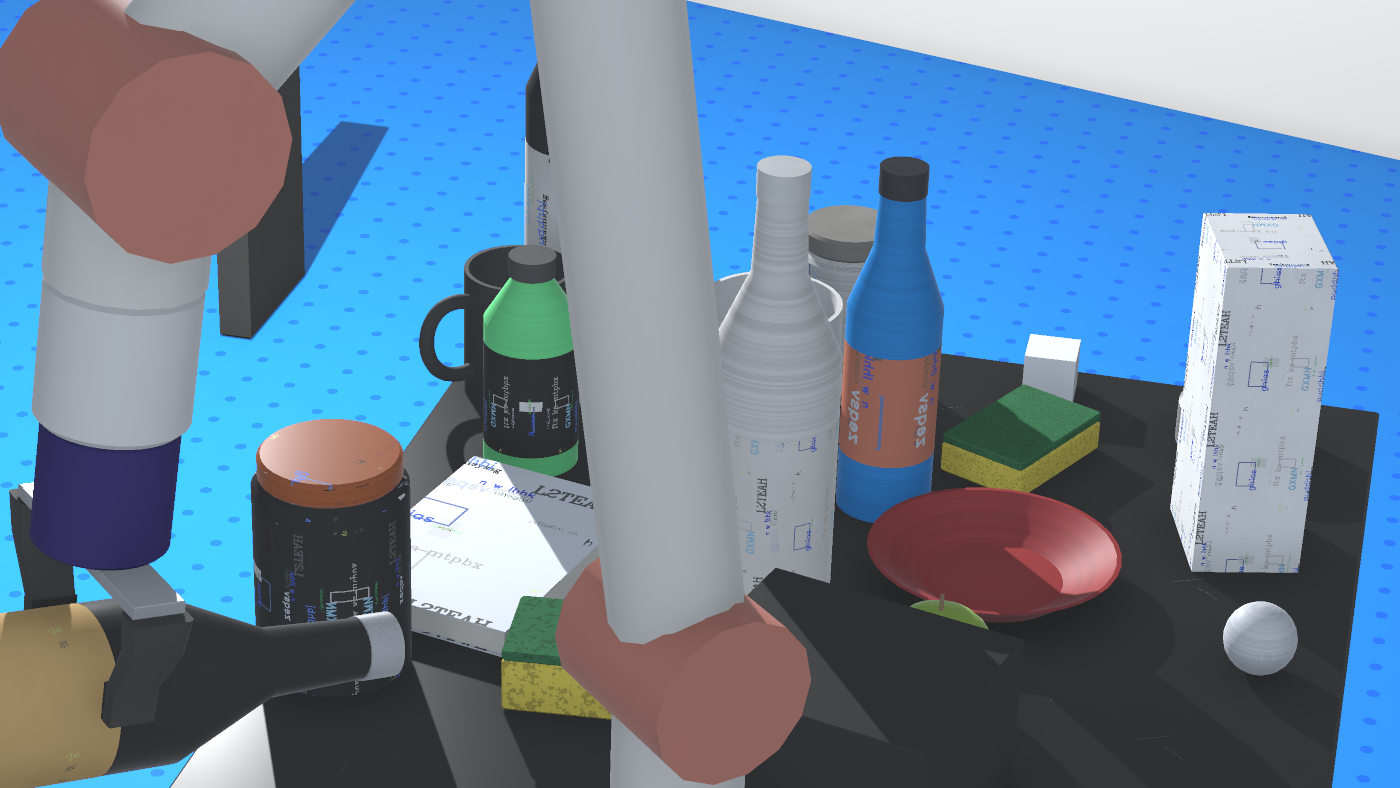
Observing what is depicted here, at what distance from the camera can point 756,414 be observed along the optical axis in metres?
1.809

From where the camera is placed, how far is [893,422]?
6.592ft

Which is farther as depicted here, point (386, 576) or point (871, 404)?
point (871, 404)

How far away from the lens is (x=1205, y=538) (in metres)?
1.990

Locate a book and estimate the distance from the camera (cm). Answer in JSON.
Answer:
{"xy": [495, 549], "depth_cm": 196.3}

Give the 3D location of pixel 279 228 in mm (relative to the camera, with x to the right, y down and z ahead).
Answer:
(-503, -198, 3897)

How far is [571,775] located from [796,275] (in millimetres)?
301

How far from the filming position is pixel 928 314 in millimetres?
1985

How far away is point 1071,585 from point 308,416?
6.061 feet

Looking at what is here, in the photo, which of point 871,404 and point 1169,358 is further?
point 1169,358

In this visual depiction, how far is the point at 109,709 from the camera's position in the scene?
137.0 centimetres

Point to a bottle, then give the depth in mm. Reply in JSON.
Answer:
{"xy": [530, 369], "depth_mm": 2044}

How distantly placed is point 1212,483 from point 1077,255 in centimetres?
219.2

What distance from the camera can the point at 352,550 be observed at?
179.4cm

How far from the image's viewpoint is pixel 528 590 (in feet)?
6.305

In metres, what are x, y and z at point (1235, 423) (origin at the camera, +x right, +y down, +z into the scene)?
(0.321, 0.018, 1.954)

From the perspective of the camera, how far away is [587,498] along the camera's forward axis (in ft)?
6.637

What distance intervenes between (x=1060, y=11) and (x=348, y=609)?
297.5 centimetres

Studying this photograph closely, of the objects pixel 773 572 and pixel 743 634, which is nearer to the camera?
pixel 743 634
